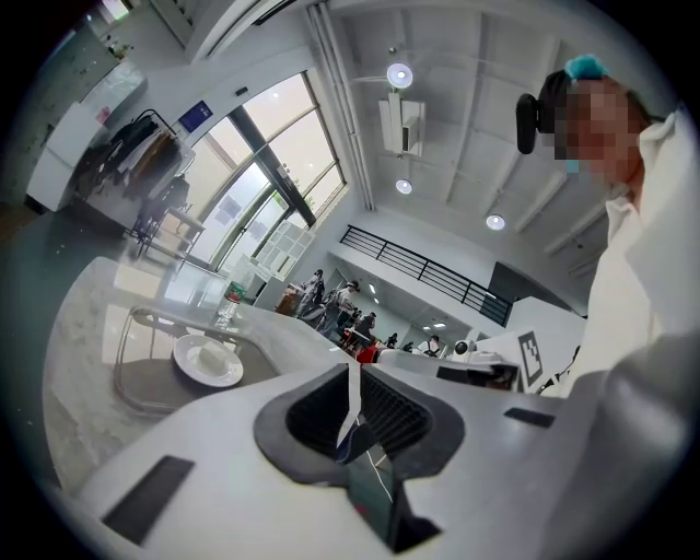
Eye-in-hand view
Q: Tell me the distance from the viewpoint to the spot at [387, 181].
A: Approx. 553.9 cm
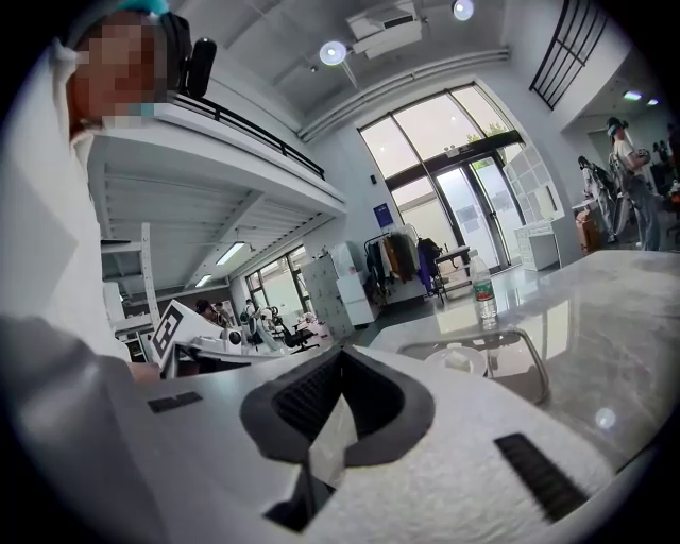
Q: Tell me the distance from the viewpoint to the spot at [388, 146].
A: Approx. 317.9 cm
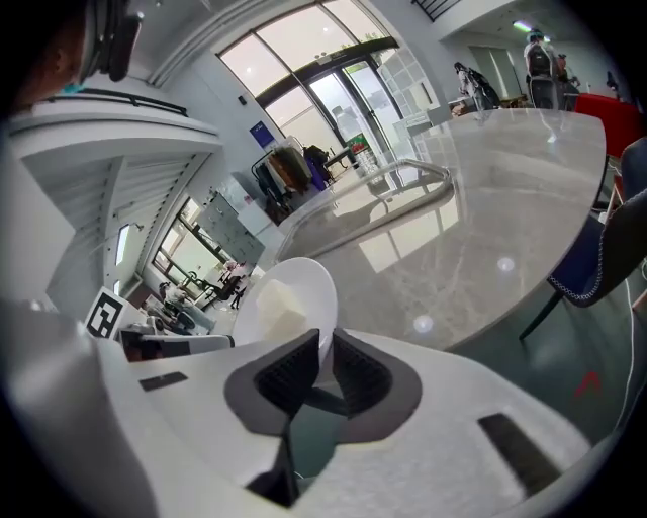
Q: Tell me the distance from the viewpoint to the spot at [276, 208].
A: Approx. 268.5 cm
